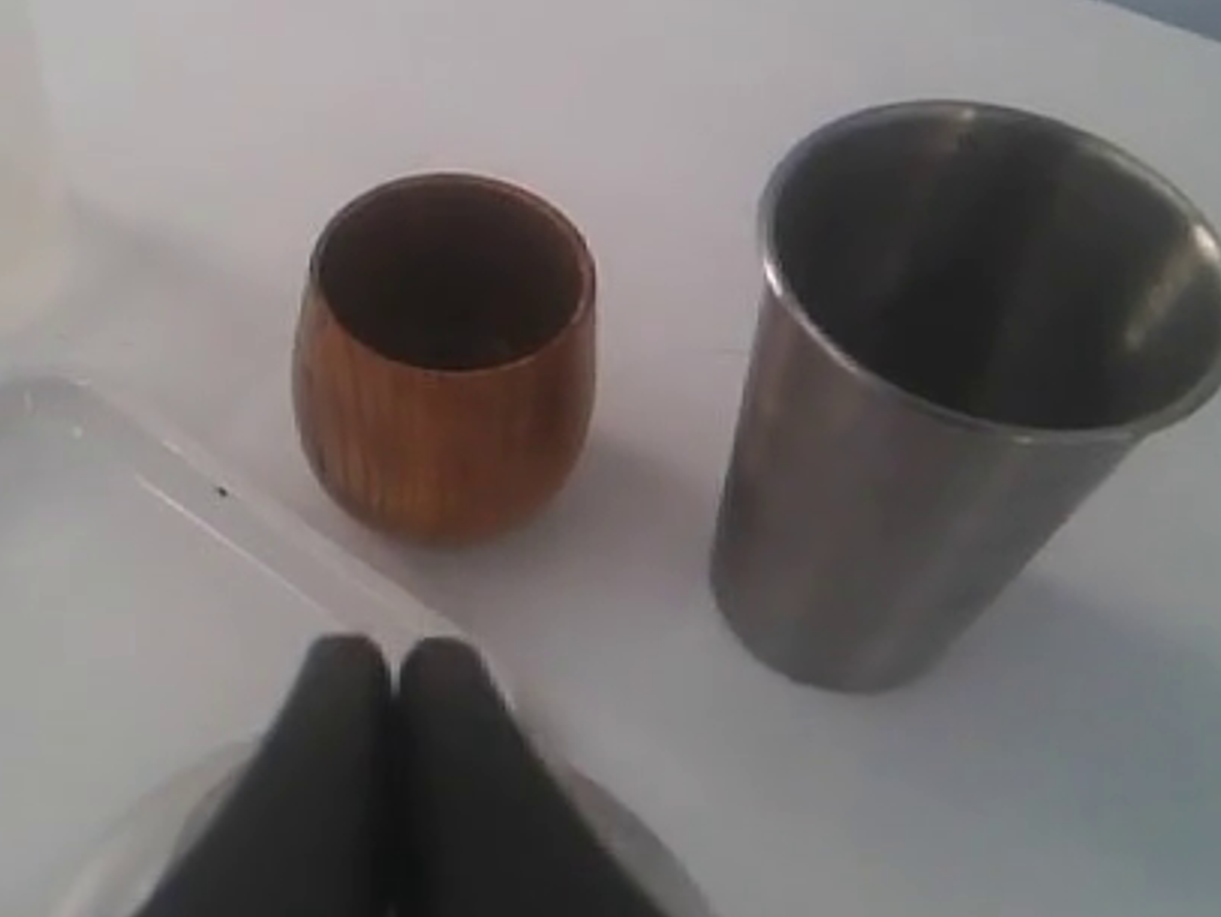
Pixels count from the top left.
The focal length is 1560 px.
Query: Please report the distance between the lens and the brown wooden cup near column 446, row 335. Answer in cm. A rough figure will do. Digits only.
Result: 39
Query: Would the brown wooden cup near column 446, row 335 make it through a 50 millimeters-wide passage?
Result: No
